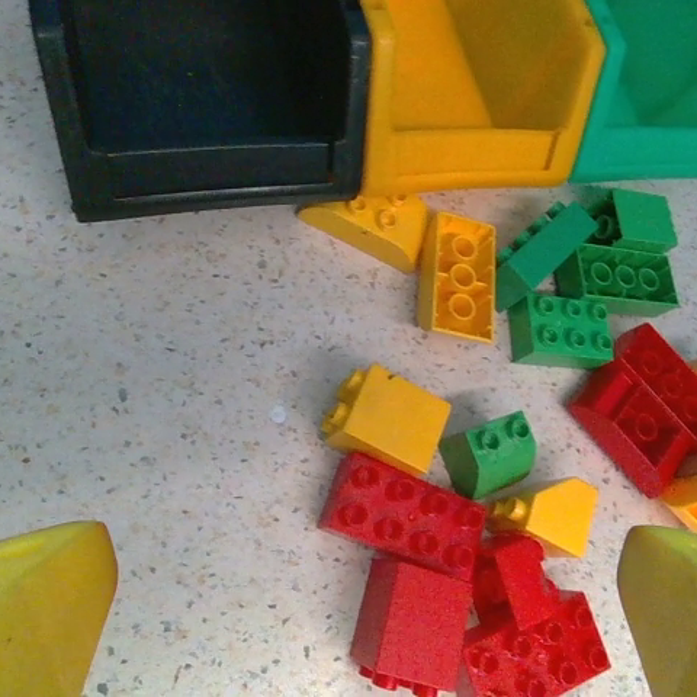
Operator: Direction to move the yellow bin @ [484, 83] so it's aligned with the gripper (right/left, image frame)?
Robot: Left
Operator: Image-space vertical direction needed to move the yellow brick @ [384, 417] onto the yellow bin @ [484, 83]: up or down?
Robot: Up
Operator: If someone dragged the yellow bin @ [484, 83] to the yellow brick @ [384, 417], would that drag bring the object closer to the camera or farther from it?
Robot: Closer
